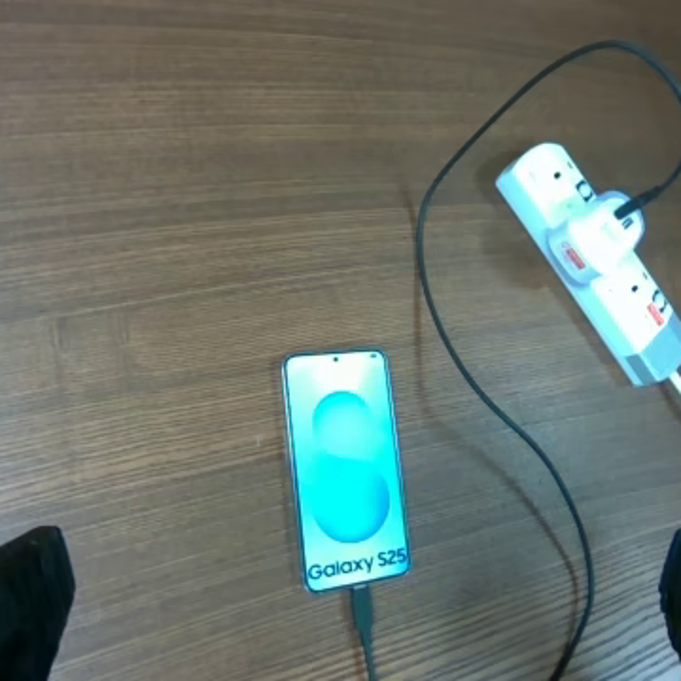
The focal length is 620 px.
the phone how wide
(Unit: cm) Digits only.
6.9

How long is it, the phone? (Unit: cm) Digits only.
14.5

